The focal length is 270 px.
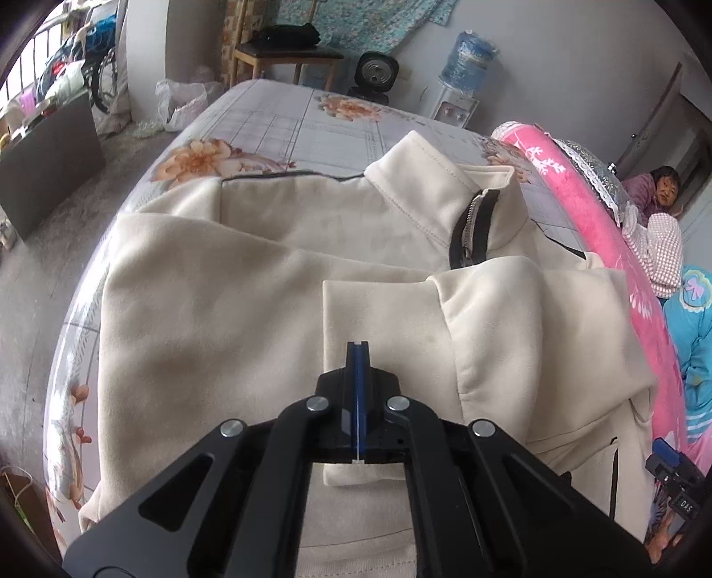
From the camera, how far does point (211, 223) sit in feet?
0.463

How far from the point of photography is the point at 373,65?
119.1 centimetres

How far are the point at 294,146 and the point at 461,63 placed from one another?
62.30 inches

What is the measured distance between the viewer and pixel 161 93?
2.651ft

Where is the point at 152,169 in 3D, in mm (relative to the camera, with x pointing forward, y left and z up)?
(191, 197, 110)

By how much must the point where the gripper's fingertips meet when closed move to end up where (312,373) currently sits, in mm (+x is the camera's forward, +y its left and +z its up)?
(6, 23, -12)

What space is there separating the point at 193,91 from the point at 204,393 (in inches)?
57.02

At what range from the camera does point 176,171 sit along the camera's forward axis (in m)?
0.191

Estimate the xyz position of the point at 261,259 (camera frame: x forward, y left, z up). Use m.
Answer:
(0.155, 0.057, 0.015)

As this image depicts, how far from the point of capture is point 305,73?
118.2 cm

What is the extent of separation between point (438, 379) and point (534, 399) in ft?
0.178

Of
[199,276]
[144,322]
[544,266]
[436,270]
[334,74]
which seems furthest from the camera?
[334,74]

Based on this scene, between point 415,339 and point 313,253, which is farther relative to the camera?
point 313,253

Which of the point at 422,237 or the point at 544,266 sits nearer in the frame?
the point at 422,237

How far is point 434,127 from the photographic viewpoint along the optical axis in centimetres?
40.1

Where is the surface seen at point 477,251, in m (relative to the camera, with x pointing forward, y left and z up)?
(0.218, -0.103, 0.028)

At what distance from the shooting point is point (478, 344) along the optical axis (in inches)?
4.93

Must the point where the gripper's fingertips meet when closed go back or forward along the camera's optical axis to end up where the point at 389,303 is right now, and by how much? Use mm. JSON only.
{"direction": "forward", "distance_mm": 21}

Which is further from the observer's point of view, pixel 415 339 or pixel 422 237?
pixel 422 237

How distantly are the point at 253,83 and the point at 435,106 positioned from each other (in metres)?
1.470

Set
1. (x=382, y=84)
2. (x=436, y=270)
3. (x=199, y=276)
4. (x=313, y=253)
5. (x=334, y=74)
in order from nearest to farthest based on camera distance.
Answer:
(x=199, y=276) < (x=313, y=253) < (x=436, y=270) < (x=334, y=74) < (x=382, y=84)

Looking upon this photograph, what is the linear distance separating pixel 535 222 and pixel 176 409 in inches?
14.47

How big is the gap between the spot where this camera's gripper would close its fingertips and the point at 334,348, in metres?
0.012

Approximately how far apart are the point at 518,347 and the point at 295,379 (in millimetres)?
117

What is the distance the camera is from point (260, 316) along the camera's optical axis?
144mm

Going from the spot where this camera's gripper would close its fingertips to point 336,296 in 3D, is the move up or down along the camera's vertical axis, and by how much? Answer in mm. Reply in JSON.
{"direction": "up", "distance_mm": 28}

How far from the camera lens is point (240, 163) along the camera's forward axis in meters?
0.217
